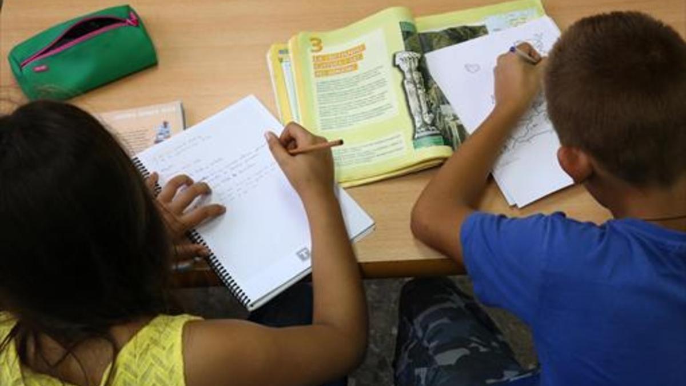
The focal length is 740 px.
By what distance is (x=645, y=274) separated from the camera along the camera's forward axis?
73cm

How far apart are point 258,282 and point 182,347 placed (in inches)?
5.3

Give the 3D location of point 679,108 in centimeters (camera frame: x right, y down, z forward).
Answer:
(34, -9, 75)

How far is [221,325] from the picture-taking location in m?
0.80

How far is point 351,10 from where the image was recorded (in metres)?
1.12

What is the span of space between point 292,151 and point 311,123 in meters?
0.07

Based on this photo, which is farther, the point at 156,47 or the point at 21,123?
the point at 156,47

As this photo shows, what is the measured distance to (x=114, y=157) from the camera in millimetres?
710

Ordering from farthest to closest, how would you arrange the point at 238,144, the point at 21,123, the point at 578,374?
the point at 238,144 → the point at 578,374 → the point at 21,123

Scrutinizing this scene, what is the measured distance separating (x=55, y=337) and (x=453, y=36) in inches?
26.1

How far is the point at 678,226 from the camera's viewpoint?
2.60 ft

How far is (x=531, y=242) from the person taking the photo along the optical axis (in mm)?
802

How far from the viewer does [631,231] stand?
2.51 feet

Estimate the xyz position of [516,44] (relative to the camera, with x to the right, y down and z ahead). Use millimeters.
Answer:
(246, -210, 1046)

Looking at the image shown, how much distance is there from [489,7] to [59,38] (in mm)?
619

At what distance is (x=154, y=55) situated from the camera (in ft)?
3.51

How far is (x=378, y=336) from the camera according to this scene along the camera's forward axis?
1.58m

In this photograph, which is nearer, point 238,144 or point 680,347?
point 680,347

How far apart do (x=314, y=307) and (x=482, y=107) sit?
14.0 inches

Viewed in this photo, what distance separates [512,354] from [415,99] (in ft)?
1.31

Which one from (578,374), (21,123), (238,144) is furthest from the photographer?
(238,144)

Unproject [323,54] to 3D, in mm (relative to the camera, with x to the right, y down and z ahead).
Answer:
(-27, -198, 1055)

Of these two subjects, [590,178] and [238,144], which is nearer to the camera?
[590,178]
